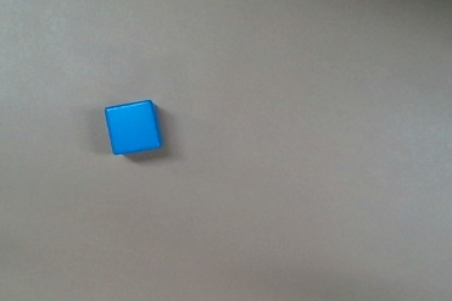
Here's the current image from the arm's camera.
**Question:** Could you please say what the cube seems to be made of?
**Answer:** It seems to be made of smooth, slightly shiny plastic, or perhaps painted wood.

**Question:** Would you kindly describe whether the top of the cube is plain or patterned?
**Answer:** Plain, with no visible pattern

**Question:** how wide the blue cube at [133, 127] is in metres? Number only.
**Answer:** 0.056

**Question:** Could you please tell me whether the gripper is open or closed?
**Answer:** I'm afraid the gripper isn't visible in this photo, so I can't tell.

